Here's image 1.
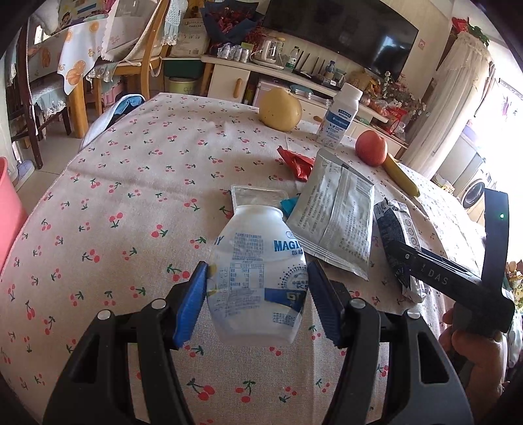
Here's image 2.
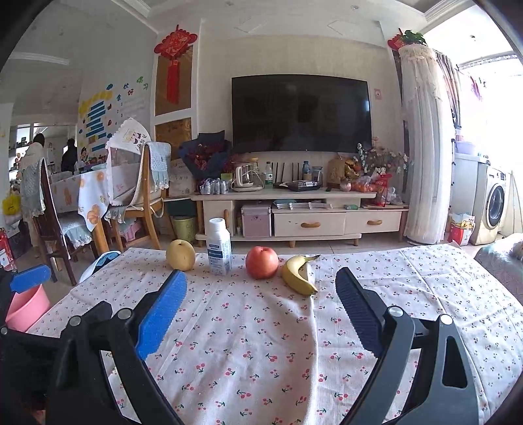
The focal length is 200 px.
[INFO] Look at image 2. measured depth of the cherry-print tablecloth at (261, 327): 31.2 cm
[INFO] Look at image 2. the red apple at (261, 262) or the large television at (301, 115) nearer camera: the red apple
